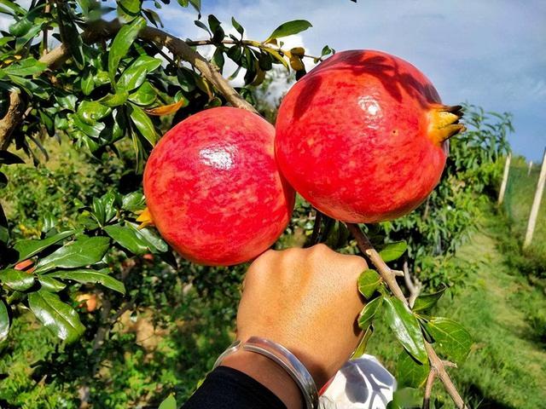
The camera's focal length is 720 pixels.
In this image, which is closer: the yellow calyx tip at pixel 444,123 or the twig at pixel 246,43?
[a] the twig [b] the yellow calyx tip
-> [b] the yellow calyx tip
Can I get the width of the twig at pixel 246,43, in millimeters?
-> 4 millimeters
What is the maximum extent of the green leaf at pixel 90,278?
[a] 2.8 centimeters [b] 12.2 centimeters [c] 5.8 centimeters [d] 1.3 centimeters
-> [c] 5.8 centimeters
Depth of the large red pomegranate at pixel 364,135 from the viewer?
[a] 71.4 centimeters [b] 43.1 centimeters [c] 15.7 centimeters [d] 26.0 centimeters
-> [b] 43.1 centimeters
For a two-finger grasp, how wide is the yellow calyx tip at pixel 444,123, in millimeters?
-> 22 millimeters
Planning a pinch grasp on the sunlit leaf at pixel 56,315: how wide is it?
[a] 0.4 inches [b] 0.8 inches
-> [b] 0.8 inches
